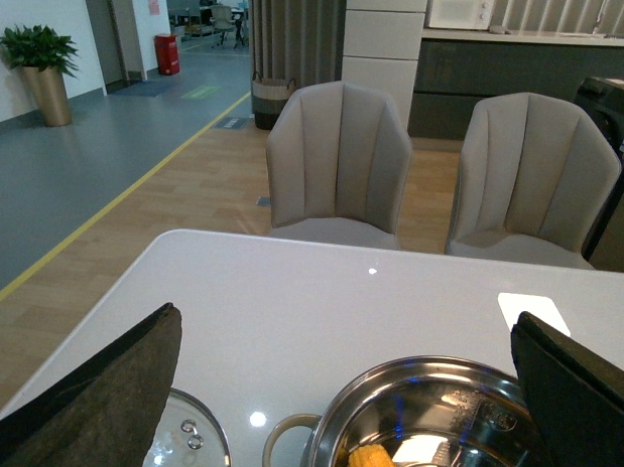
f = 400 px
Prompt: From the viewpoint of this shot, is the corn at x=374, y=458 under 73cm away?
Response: yes

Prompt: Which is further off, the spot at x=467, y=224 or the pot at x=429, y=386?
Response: the spot at x=467, y=224

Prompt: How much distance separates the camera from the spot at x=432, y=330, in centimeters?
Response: about 61.2cm

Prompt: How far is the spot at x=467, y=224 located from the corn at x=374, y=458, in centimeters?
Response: about 113.0cm

